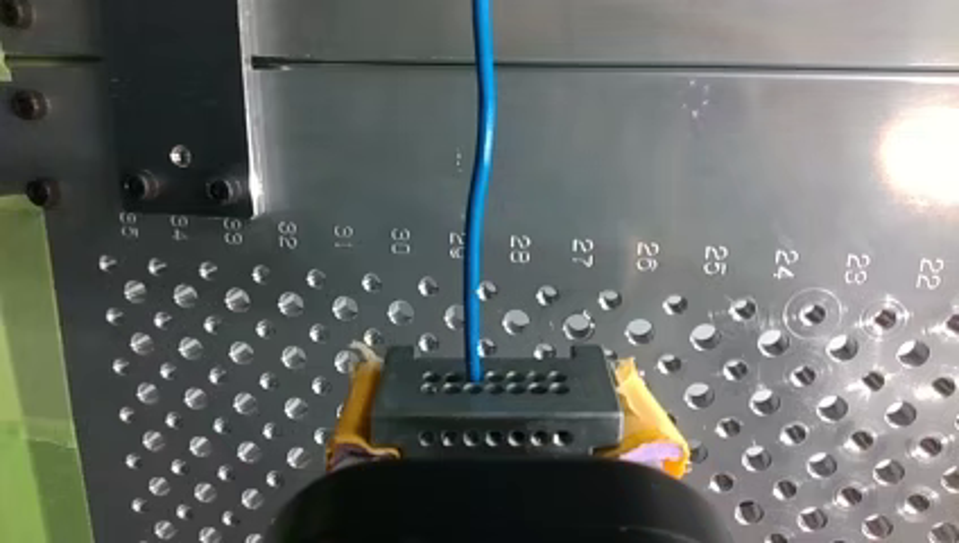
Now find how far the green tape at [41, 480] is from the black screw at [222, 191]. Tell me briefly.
Just about 15.7 centimetres.

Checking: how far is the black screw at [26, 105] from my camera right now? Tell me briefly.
Depth: 23.6 centimetres.

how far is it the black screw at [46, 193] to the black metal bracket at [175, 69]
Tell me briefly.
approx 7.0 centimetres

